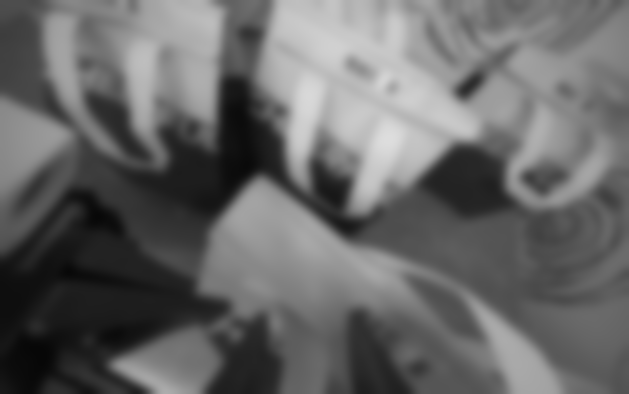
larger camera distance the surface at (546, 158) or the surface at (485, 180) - The surface at (485, 180)
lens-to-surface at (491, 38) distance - 47.8 centimeters
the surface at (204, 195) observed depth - 29.5 centimeters
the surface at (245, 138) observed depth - 30.6 centimeters
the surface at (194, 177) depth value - 26.5 centimeters
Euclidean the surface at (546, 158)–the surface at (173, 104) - 48.1 centimeters
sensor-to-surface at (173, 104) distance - 20.8 centimeters
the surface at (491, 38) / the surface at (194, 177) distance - 65.2 centimeters
